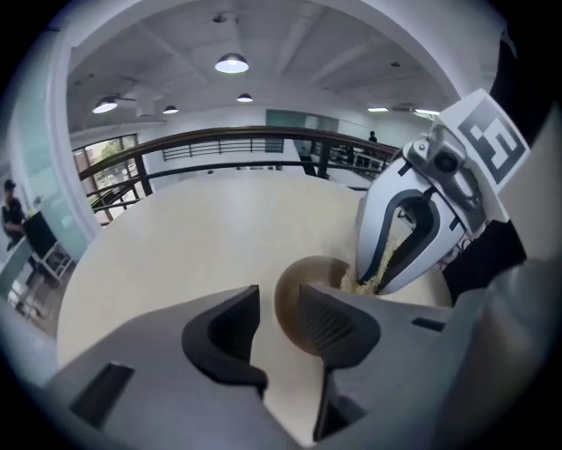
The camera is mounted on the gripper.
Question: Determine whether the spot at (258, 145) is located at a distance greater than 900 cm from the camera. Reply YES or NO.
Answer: NO.

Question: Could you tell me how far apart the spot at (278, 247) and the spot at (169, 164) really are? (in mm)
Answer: approx 7140 mm

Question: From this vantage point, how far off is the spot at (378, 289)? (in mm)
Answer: About 90 mm.

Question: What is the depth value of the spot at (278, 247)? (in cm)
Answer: About 24.8 cm from the camera.

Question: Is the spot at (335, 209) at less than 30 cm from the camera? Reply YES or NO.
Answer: NO.

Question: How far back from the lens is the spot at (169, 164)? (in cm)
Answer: Approximately 469.7 cm.

